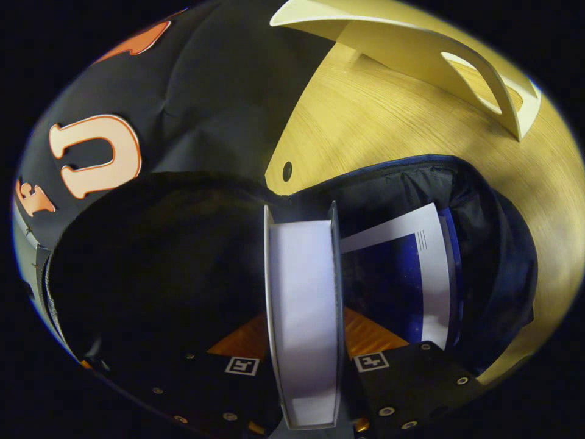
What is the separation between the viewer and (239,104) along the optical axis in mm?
365

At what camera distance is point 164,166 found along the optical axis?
1.398 feet

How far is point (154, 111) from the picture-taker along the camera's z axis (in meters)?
0.27

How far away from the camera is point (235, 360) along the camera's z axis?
64mm

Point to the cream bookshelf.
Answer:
[425, 55]

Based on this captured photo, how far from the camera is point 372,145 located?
22.8 centimetres

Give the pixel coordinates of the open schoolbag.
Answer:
(486, 244)

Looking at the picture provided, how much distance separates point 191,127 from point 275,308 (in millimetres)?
465

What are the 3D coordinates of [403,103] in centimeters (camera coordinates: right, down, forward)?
(13.4, -16.4, 17.1)

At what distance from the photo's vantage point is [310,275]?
10.2cm

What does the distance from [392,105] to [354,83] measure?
0.358ft

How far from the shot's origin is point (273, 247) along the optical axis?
108mm

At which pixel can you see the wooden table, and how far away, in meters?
[395, 122], 0.189 meters

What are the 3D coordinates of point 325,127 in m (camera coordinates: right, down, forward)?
(0.060, -0.195, 0.322)

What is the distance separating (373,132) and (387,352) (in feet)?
0.88

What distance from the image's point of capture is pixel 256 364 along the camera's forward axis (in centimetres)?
6.2

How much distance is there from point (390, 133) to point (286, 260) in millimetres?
214

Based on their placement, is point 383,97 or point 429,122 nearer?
point 429,122

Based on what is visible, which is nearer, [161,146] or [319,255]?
[319,255]

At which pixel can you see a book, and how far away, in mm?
(303, 316), 94 mm
